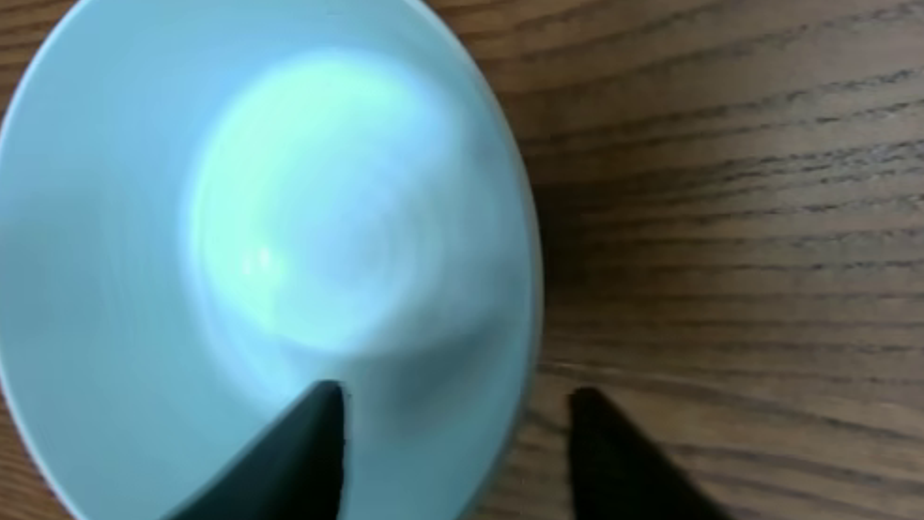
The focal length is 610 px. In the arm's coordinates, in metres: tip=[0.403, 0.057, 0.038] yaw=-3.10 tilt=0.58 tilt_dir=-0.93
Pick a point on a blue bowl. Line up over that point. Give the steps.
Blue bowl: at (258, 228)
Spot straight below the gripper: (517, 353)
Offset right in the image ≈ -0.068 m
Offset up in the image ≈ 0.025 m
Image right, in the arm's axes = (cos(yaw), sin(yaw)) = (cos(-3.10), sin(-3.10)) = (-0.999, -0.042)
Image up, in the arm's axes = (-sin(yaw), cos(yaw)) = (0.042, -0.999)
Move = offset right · image right + offset up · image up = -0.068 · (-0.999, -0.042) + 0.025 · (0.042, -0.999) = (0.069, -0.022) m
Target = tip + move = (0.403, 0.057) + (0.069, -0.022) = (0.472, 0.035) m
Distance to move = √(0.069² + (-0.022)²) = 0.072 m
Lined up already (within 0.02 m)? 0.072 ≥ 0.02, so no
